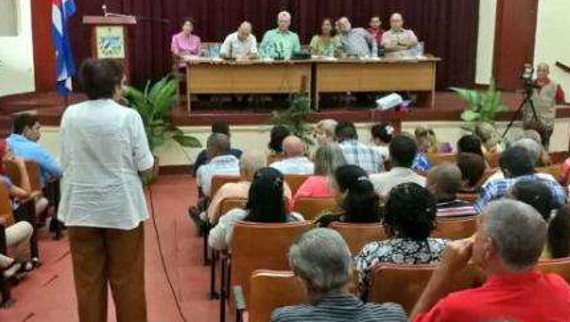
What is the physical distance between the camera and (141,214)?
2.85m

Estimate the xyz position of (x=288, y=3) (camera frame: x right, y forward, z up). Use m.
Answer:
(0.05, 10.13, 2.42)

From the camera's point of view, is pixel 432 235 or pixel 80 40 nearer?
pixel 432 235

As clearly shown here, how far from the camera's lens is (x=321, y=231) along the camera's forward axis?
204 centimetres

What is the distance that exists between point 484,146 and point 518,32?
477 cm

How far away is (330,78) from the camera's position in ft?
26.2

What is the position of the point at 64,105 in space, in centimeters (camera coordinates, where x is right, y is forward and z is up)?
(-266, 795, 67)

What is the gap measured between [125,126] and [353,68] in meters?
5.56

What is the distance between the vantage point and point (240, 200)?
11.8ft

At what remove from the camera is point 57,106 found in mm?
7954

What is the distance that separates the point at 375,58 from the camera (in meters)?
8.02

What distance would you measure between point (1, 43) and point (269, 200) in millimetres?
6706

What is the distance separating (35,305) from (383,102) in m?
4.66

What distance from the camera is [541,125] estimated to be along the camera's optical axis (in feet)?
24.1

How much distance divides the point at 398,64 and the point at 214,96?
2310 millimetres

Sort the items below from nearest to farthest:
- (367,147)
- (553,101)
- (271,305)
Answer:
(271,305) < (367,147) < (553,101)

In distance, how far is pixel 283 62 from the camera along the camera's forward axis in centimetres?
773

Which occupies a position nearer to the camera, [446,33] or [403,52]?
[403,52]

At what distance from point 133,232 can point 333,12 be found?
7976 millimetres

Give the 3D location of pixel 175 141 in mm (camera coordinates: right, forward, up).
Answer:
(-1233, 7454, 225)

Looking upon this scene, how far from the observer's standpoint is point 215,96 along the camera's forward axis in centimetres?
831

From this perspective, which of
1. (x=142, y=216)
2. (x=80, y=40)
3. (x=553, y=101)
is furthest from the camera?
(x=80, y=40)

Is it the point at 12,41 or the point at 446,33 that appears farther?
the point at 446,33
